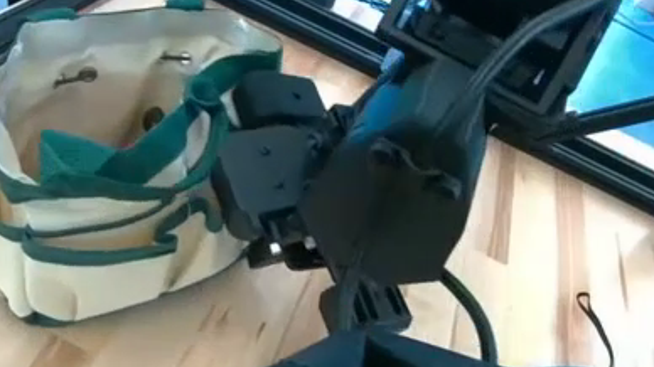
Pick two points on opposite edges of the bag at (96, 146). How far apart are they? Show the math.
Physical size ~ 17.9 cm
Edge pixels: (60, 321), (124, 11)
Apparent size = sqrt((124 - 60)**2 + (321 - 11)**2) = 317 px
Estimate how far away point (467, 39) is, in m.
0.227
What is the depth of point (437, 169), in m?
0.200
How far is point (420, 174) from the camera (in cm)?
19.9
